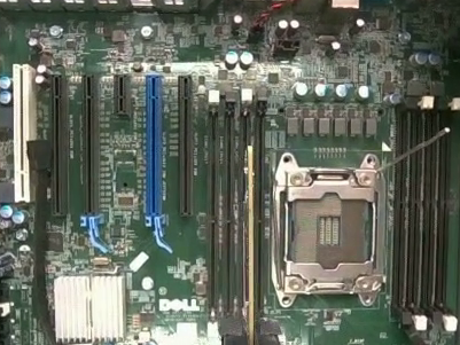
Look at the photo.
### The finned silver heatsink at <88, 300> is how far from the green motherboard at <171, 125>? (Unit: m) A rough figure will do. Leave out the unit.
0.13

### In the real world, how wide is the finned silver heatsink at <88, 300>? (Unit: m) A rough figure will do. Leave out the unit.
0.05

### What distance separates the processor socket from the camera? (Unit: m) A rough figure will do. Leave out the unit.
0.30

